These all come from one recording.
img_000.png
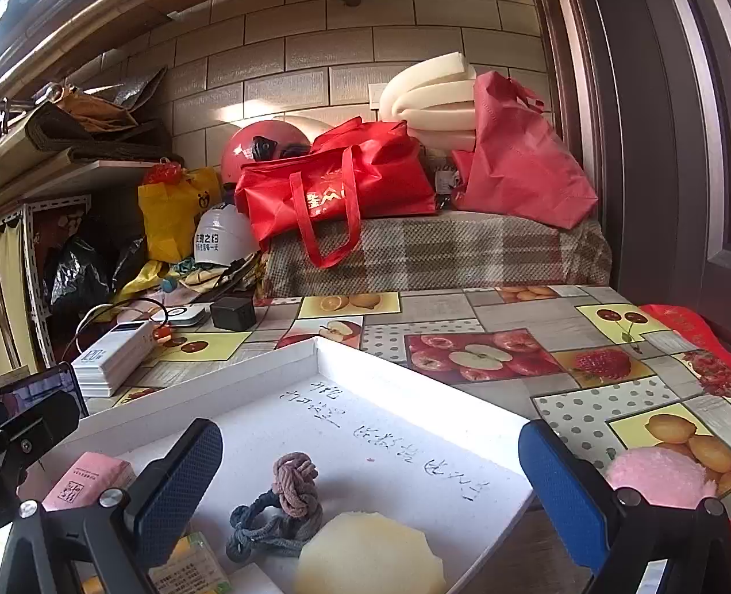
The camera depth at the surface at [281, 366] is 0.33 meters.
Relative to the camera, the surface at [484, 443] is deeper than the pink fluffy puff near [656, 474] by 0.09 meters.
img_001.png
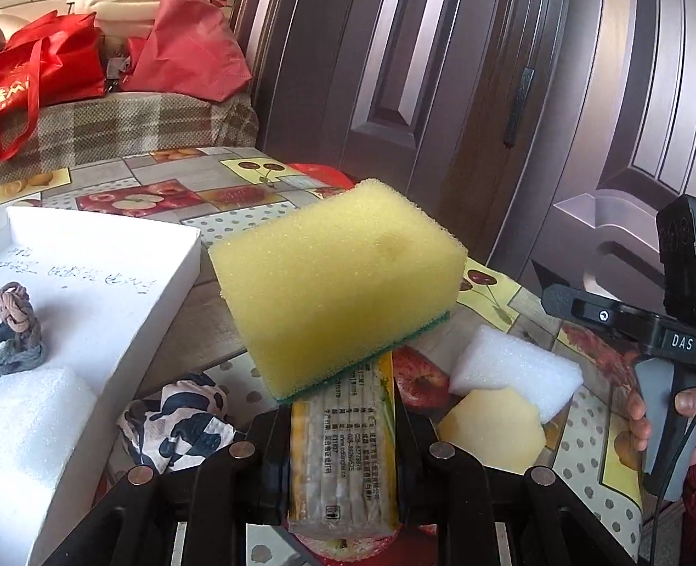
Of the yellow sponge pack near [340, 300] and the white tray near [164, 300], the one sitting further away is the white tray.
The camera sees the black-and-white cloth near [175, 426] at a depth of 0.11 meters.
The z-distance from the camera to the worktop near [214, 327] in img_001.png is 0.22 meters.
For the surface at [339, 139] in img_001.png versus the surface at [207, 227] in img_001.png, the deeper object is the surface at [339, 139] in img_001.png.
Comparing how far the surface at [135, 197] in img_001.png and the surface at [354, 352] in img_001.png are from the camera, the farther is the surface at [135, 197] in img_001.png.
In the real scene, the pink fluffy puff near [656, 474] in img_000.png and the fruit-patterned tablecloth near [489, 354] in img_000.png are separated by 0.25 meters, point to point.
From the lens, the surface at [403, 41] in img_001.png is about 0.66 meters away.
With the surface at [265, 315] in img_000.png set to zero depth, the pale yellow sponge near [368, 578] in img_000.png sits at -0.43 meters.
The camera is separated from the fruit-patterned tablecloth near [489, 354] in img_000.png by 0.37 meters.
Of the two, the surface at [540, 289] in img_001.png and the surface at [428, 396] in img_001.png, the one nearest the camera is the surface at [428, 396] in img_001.png.
